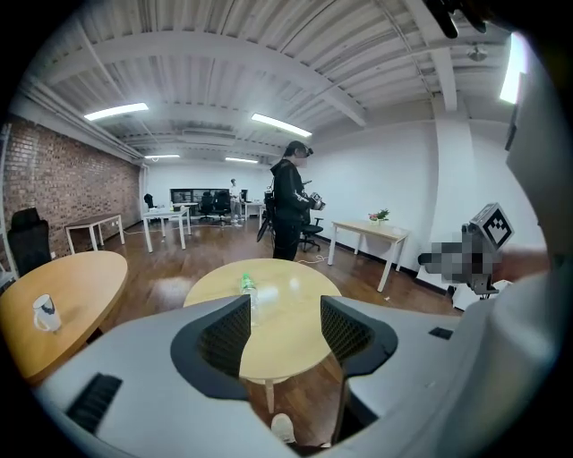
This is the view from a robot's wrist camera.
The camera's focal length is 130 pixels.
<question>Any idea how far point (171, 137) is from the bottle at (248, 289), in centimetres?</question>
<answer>447.9</answer>
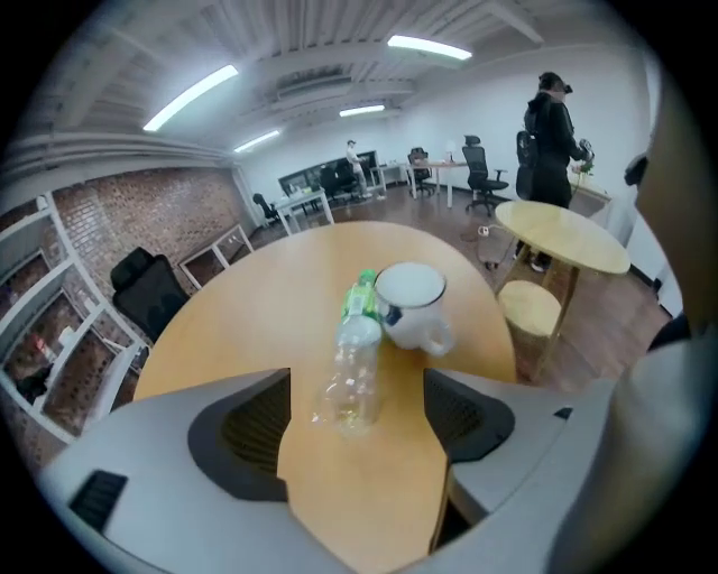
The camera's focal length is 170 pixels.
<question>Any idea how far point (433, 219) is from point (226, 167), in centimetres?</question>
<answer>562.1</answer>
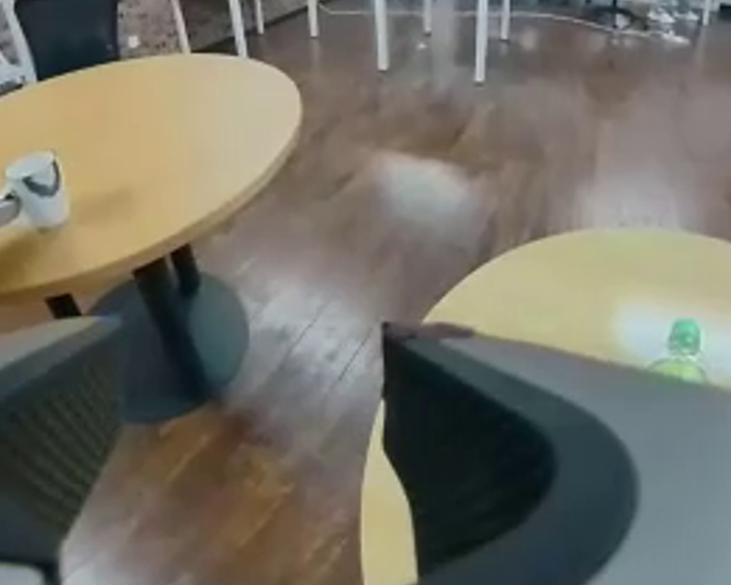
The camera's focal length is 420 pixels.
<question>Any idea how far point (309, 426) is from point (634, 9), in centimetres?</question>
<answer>504.5</answer>
